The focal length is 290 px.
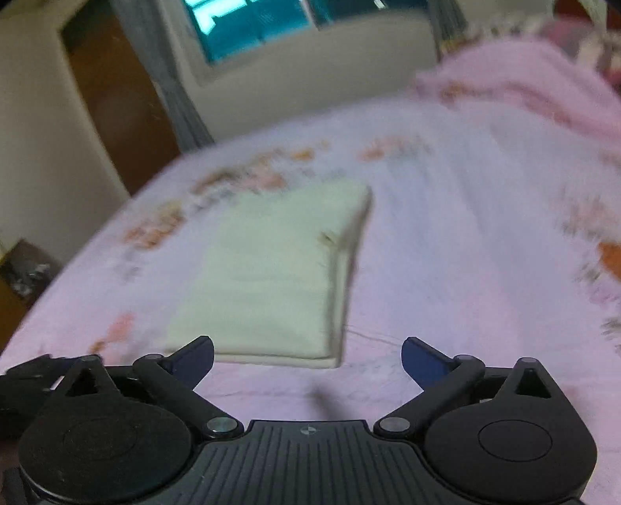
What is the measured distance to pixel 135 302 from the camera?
1.349ft

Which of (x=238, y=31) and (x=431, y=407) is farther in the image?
(x=238, y=31)

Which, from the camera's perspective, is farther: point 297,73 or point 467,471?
point 297,73

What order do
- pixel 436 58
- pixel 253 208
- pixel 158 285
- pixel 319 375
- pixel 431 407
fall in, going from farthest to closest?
pixel 436 58 → pixel 253 208 → pixel 158 285 → pixel 319 375 → pixel 431 407

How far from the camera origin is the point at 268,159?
2.535 feet

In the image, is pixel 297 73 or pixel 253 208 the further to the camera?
pixel 297 73

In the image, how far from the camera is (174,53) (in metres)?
1.590

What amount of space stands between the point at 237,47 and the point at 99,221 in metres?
1.897

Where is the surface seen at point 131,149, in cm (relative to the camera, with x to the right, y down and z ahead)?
(-154.7, -91.0, 208.8)

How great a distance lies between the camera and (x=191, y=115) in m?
1.815

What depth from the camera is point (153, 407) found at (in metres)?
0.054

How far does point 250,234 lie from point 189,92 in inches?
75.62

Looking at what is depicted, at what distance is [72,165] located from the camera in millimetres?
1858

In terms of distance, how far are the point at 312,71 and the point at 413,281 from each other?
1766 mm

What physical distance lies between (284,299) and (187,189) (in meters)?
0.667

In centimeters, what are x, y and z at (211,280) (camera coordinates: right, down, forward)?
(-13.3, 3.7, 37.9)

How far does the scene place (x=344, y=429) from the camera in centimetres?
5.3

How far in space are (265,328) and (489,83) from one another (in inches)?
28.44

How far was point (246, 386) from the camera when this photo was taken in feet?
0.780

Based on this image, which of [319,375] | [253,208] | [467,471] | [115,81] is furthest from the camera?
[115,81]

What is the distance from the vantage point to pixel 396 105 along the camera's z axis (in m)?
0.893

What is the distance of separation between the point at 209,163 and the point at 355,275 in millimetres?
891

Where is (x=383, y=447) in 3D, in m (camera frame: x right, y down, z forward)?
(0.014, 0.038, 0.047)
